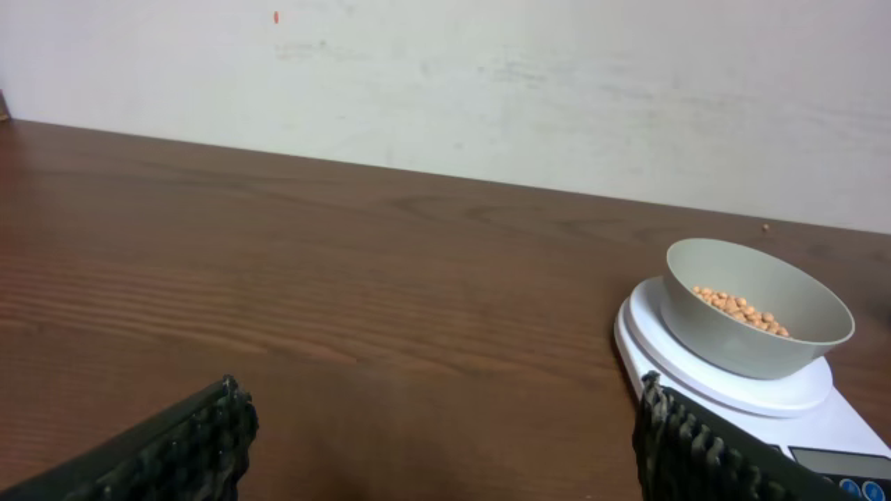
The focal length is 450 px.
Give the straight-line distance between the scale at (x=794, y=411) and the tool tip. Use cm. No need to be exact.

31 cm

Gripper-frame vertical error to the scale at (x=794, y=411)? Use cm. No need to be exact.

15 cm down

